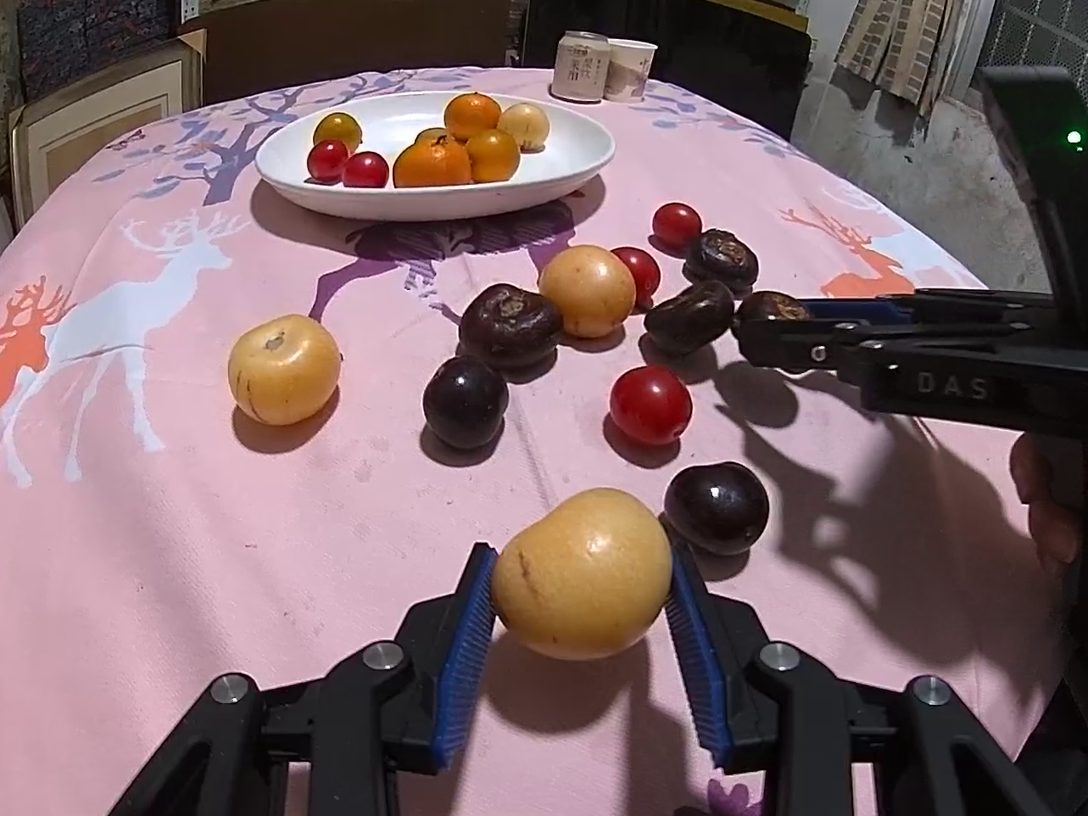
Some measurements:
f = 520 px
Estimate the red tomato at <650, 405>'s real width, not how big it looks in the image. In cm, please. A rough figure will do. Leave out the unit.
3

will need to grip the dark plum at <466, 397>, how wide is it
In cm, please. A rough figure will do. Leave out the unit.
3

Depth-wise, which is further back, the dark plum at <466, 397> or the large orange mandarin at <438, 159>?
large orange mandarin

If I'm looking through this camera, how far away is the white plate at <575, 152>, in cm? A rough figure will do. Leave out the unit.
36

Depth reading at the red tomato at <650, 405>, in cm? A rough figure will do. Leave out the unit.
18

